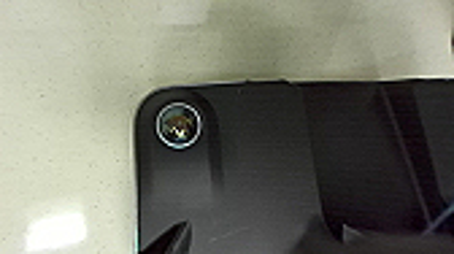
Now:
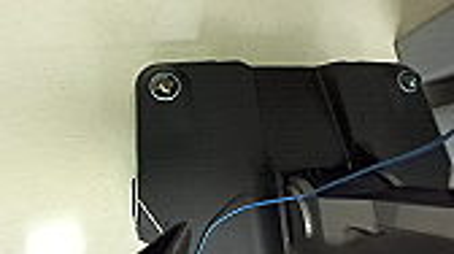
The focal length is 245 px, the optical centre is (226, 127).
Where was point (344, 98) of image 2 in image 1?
[428, 137]
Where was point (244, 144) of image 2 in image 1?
[293, 213]
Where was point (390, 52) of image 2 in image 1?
[446, 52]
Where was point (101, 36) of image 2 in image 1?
[92, 28]
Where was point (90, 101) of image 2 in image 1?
[79, 113]
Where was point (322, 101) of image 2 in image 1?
[392, 135]
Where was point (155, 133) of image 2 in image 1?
[163, 197]
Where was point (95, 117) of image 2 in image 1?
[86, 134]
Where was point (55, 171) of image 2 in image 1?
[36, 203]
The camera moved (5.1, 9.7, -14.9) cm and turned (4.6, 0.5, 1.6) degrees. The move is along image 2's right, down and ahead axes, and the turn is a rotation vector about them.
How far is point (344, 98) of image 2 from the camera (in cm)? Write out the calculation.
In image 1: (428, 137)
Lens distortion: small
Without the rotation = (428, 137) rotated by (-4.6, -0.5, -1.6) degrees = (426, 151)
Disparity in x = 426 - 344 = 82 px
Pixels from centre = 426 - 226 = 200 px
Depth = (focal length * move right - pixels from centre * move ahead) / disparity = (245 * 5.1 - 200 * (-14.9)) / 82 = (1249.5 - (-2980)) / 82 = 4229.5 / 82 = 51.6 cm
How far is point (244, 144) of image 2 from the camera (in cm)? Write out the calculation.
In image 1: (293, 213)
Lens distortion: small
Without the rotation = (293, 213) rotated by (-4.6, -0.5, -1.6) degrees = (296, 234)
Disparity in y = 234 - 144 = 90 px
Pixels from centre = 234 - 127 = 107 px
Depth = (focal length * move down - pixels from centre * move ahead) / disparity = (245 * 9.7 - 107 * (-14.9)) / 90 = (2376.5 - (-1594.3)) / 90 = 3970.8 / 90 = 44.1 cm
